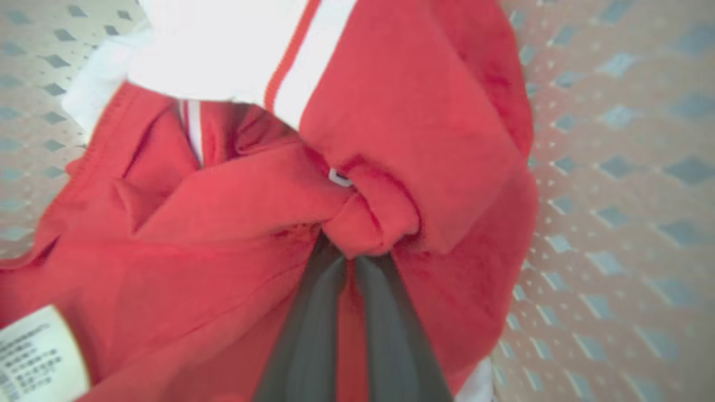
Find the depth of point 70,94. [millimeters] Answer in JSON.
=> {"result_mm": 127}
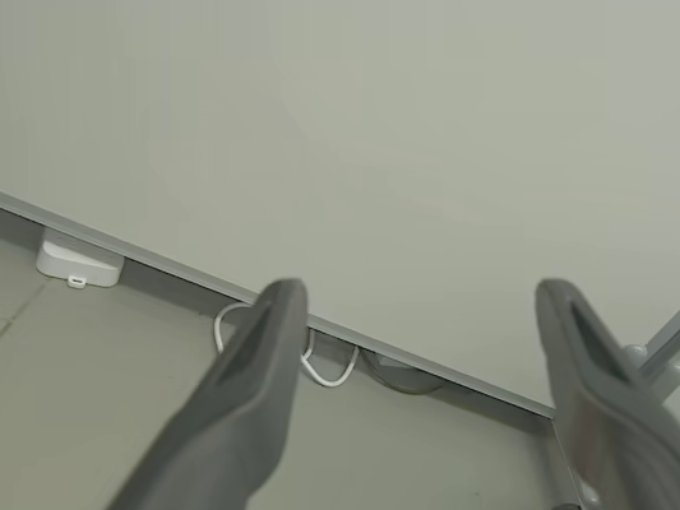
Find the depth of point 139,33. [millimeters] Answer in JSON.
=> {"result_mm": 655}
